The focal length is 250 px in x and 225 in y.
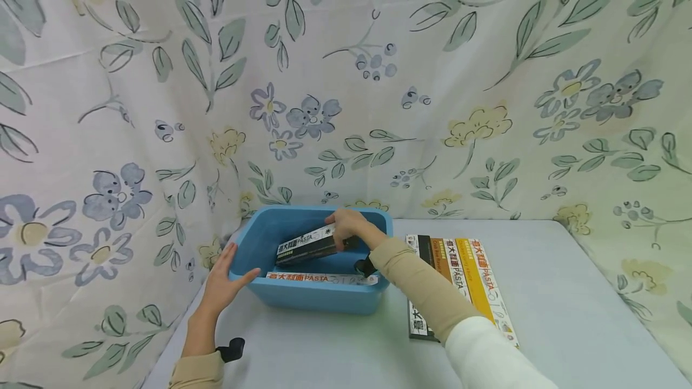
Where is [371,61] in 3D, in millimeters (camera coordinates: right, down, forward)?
(47, -275, 469)

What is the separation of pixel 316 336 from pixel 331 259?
19.1cm

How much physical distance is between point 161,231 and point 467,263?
684 mm

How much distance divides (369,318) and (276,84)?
589 millimetres

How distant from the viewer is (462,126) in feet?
1.808

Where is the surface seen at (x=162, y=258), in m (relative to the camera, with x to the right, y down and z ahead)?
(-0.365, 0.141, 0.501)

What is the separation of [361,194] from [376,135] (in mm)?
217

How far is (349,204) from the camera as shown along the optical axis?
2.537 feet

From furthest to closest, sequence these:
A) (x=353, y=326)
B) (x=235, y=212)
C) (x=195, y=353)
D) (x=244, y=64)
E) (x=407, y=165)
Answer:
(x=235, y=212)
(x=407, y=165)
(x=353, y=326)
(x=244, y=64)
(x=195, y=353)

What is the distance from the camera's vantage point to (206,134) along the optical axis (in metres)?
0.613

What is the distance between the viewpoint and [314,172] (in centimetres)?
66.3

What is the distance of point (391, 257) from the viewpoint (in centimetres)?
37.6

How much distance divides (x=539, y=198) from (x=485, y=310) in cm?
40.2

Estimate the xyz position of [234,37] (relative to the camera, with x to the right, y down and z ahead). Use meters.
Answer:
(-0.195, -0.306, 0.441)

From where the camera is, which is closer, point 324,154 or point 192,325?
point 192,325

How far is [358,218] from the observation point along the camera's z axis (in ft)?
1.503

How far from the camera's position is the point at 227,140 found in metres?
0.570

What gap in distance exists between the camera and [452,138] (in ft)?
1.875

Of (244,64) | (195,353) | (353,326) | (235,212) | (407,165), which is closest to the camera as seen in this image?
(195,353)

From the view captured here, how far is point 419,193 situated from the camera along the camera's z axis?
2.332ft

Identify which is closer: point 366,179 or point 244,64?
point 244,64

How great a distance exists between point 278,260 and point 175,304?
0.240m

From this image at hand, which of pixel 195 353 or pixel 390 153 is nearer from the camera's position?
pixel 195 353
